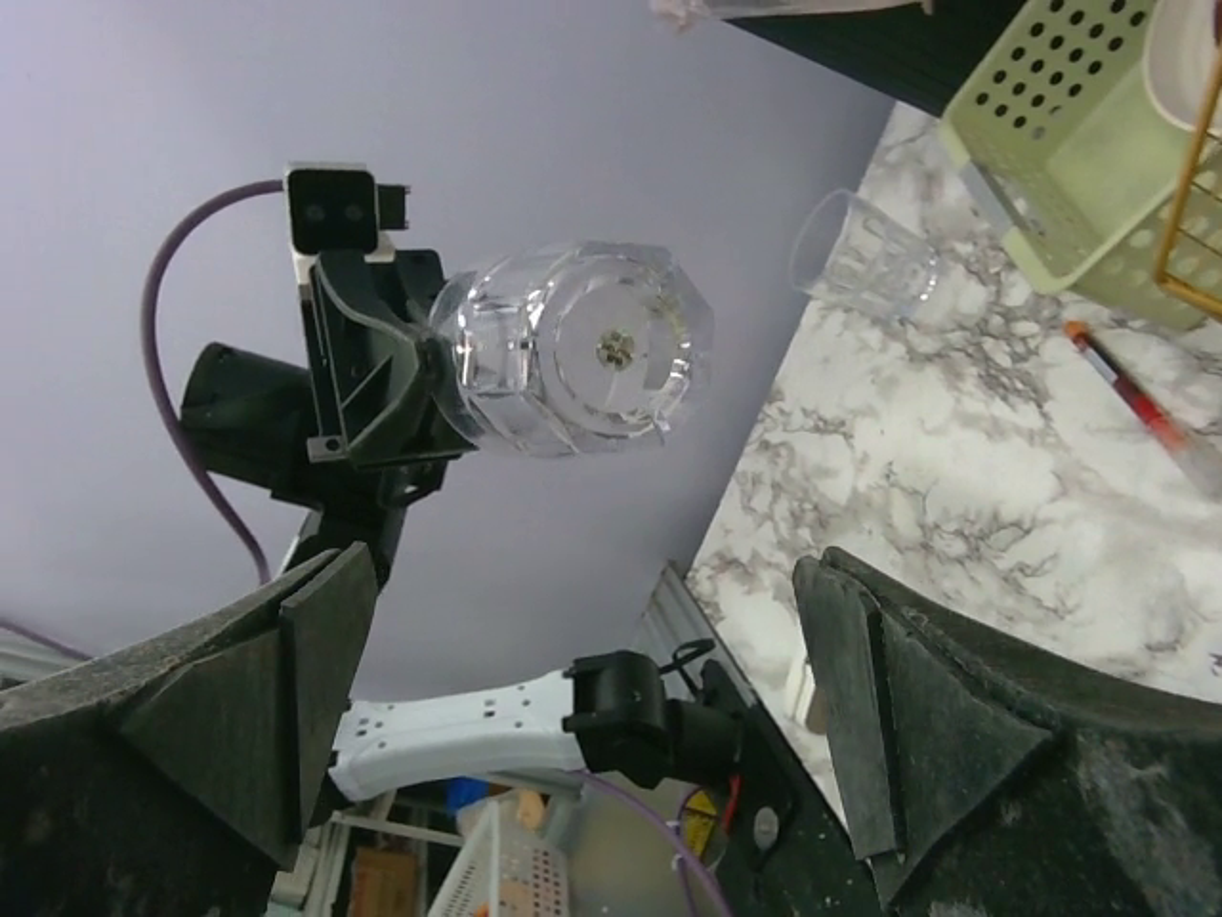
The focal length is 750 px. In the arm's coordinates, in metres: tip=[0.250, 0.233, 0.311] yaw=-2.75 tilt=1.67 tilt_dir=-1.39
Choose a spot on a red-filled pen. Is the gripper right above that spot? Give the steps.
Red-filled pen: pixel (1186, 444)
Where the gripper would land: right of the picture
Gap right in the picture ≈ 0.035 m, after correcting for the viewing angle (in raw pixels, the point is left of the landing spot)
Gap up in the picture ≈ 0.175 m
Picture right, in the arm's axes = (cos(yaw), sin(yaw)) = (cos(-2.75), sin(-2.75)) = (-0.924, -0.382)
Picture up, in the arm's axes = (-sin(yaw), cos(yaw)) = (0.382, -0.924)
Move = gap right · picture right + gap up · picture up = 0.035 · (-0.924, -0.382) + 0.175 · (0.382, -0.924) = (0.035, -0.175) m
Target = tip + move = (0.250, 0.233) + (0.035, -0.175) = (0.285, 0.058) m
Length of the move = √(0.035² + (-0.175)²) = 0.178 m
Lined up (within 0.02 m)? 0.178 ≥ 0.02, so no
